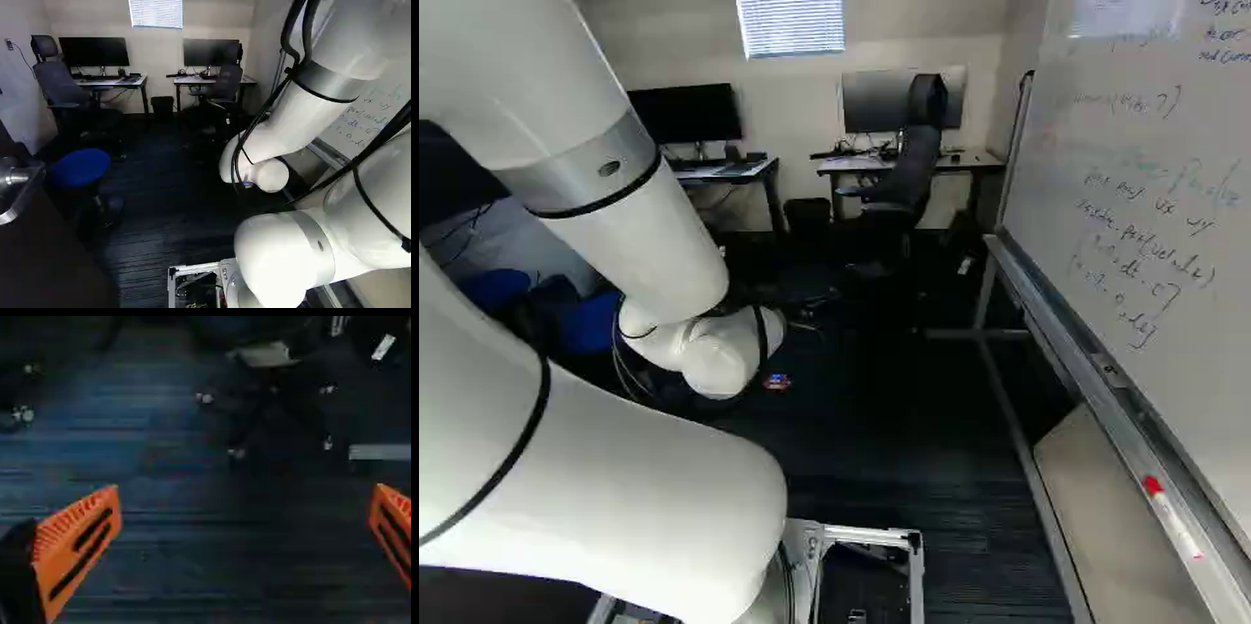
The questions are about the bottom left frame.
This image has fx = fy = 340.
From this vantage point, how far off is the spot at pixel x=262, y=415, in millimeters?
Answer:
Maybe 1453 millimeters.
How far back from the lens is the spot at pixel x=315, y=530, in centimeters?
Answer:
Approximately 110.6 centimeters.
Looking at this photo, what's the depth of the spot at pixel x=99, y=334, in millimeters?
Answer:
Its depth is about 1980 millimeters.
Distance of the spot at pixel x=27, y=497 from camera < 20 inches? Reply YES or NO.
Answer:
NO
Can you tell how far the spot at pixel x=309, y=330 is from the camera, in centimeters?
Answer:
95.0 centimeters, roughly.
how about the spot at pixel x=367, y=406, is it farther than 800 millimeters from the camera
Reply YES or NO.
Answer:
YES
